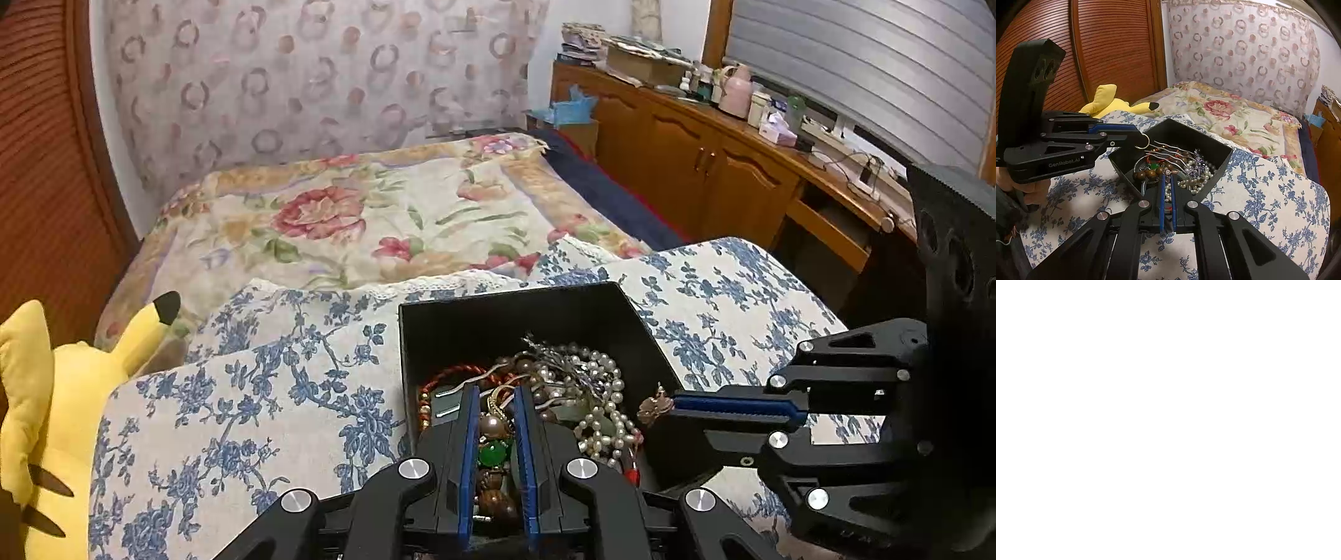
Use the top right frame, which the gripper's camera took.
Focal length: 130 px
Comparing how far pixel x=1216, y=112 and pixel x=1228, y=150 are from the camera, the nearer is pixel x=1228, y=150.
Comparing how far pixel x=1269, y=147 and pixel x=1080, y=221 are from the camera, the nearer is pixel x=1080, y=221.
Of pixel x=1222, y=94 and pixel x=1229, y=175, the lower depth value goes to pixel x=1229, y=175.
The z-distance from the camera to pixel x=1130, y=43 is 79.5cm.
